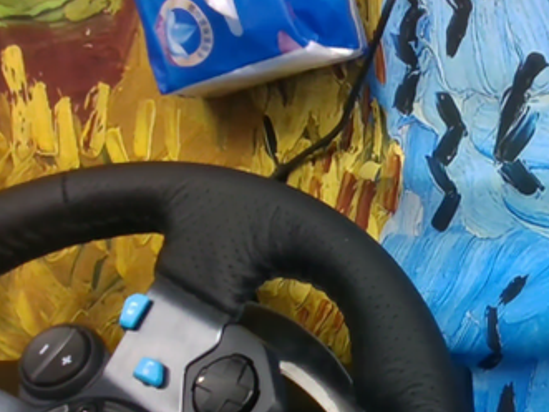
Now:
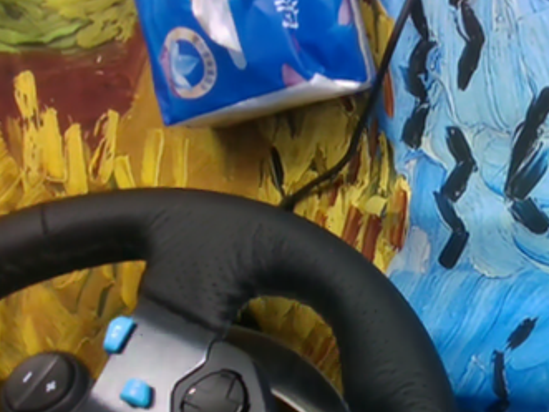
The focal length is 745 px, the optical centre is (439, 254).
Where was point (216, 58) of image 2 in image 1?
[213, 26]
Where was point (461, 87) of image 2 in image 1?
[450, 53]
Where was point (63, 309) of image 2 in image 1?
[57, 282]
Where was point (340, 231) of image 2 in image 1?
[335, 198]
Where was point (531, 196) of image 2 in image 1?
[520, 159]
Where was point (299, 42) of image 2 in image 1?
[293, 9]
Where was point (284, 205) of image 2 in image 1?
[278, 173]
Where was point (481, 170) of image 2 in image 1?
[471, 134]
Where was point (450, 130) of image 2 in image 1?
[440, 96]
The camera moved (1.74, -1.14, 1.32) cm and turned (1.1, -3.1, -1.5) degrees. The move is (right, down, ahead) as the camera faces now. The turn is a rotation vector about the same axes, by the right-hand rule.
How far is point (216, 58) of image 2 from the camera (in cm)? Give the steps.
In image 1: (213, 26)
Lens distortion: small
Without the rotation = (213, 26) rotated by (-1.1, 3.1, 1.5) degrees = (263, 40)
Disparity in x = 263 - 216 = 47 px
Pixels from centre = 263 - 439 = -176 px
Depth = (focal length * move right - pixels from centre * move ahead) / disparity = (745 * 1.74 - (-176) * 1.32) / 47 = (1296.3 - (-232.32)) / 47 = 1528.62 / 47 = 32.5 cm
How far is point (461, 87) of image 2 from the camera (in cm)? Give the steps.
In image 1: (450, 53)
Lens distortion: small
Without the rotation = (450, 53) rotated by (-1.1, 3.1, 1.5) degrees = (495, 69)
Disparity in x = 495 - 461 = 34 px
Pixels from centre = 495 - 439 = 56 px
Depth = (focal length * move right - pixels from centre * move ahead) / disparity = (745 * 1.74 - 56 * 1.32) / 34 = (1296.3 - 73.92) / 34 = 1222.38 / 34 = 36.0 cm
